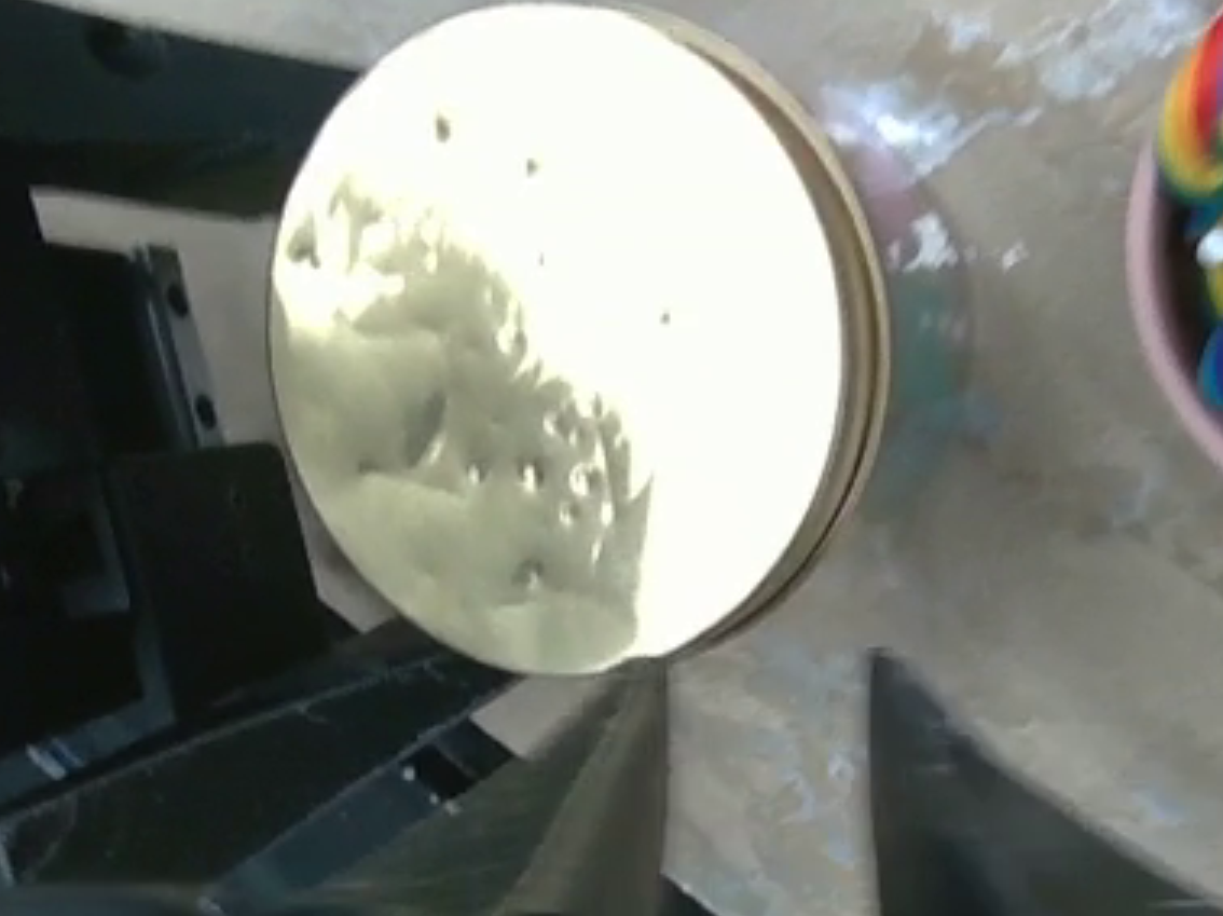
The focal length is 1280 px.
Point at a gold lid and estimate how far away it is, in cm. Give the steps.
Position in the image: (561, 322)
Edge pixels: (559, 8), (559, 671)
Span in the image = 671 - 8 = 663 px
Real span ~ 8.1 cm
Depth = focal length * real span / span in the image = 1280 * 8.1 / 663 = 15.6 cm
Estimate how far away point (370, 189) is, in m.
0.16
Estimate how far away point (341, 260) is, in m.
0.16
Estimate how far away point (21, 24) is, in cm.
15.1
